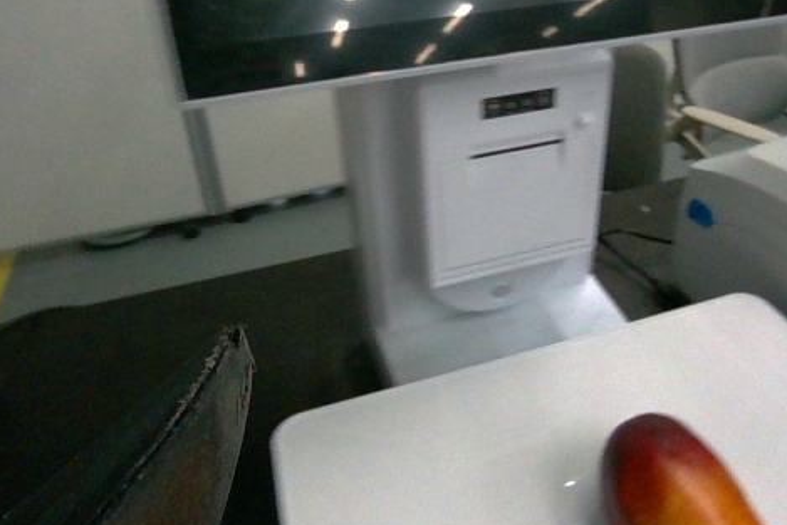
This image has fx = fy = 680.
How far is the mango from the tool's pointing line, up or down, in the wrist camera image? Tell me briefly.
Just 0.205 metres down.
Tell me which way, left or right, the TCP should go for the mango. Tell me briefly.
The mango? right.
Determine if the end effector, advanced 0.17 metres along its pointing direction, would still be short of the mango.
no
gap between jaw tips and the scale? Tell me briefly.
I estimate 0.349 metres.
